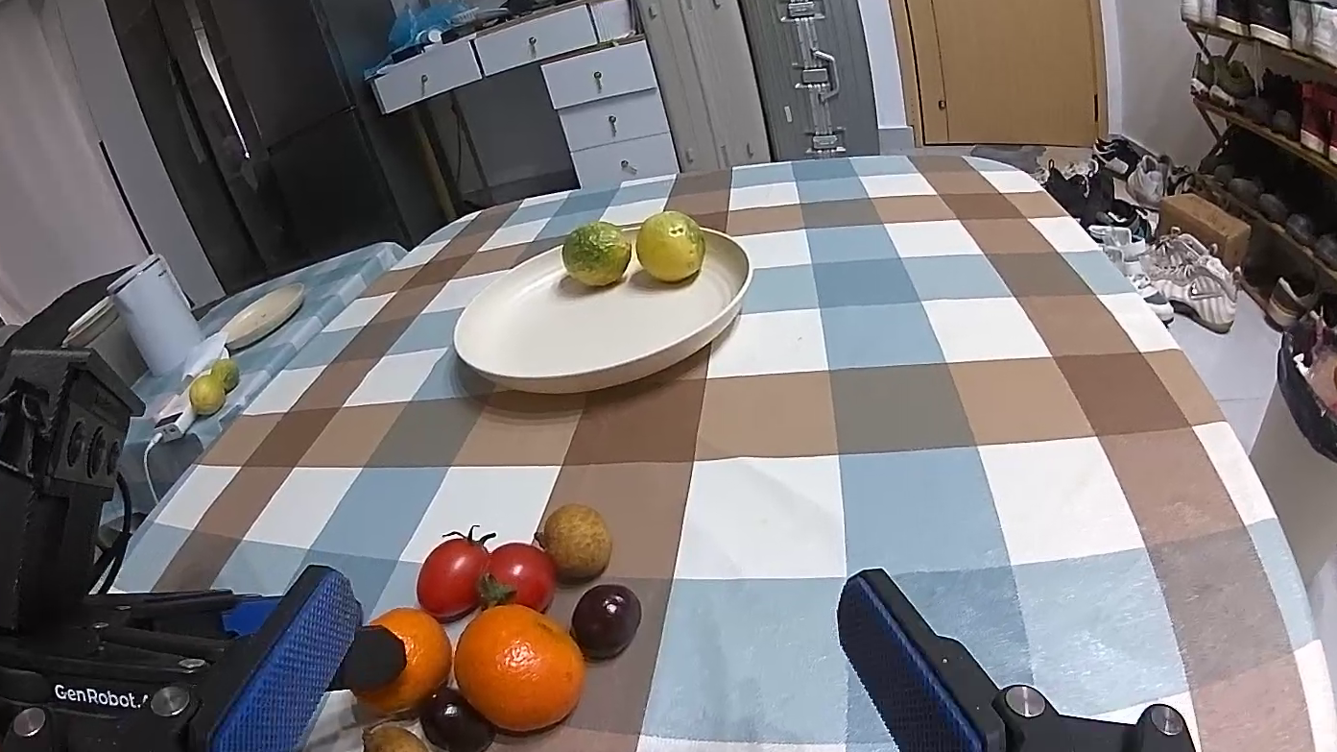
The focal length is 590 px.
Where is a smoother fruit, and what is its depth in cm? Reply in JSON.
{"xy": [518, 665], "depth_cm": 16.1}
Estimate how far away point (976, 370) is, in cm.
25.0
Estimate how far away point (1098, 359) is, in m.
0.23
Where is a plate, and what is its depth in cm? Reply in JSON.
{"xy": [539, 331], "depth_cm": 38.8}
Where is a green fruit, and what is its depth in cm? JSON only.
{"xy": [598, 253], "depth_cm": 38.9}
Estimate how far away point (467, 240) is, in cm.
62.2
